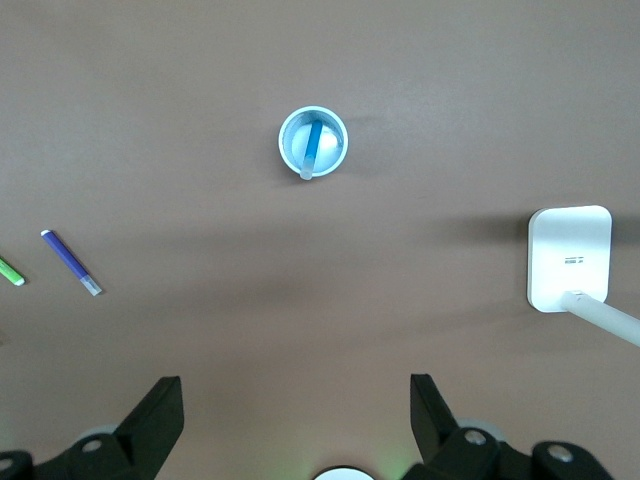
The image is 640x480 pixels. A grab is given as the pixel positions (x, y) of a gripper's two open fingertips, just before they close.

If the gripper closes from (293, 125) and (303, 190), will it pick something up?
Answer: No

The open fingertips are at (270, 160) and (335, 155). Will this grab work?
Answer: No

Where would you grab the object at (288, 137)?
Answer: [[277, 136], [327, 178]]

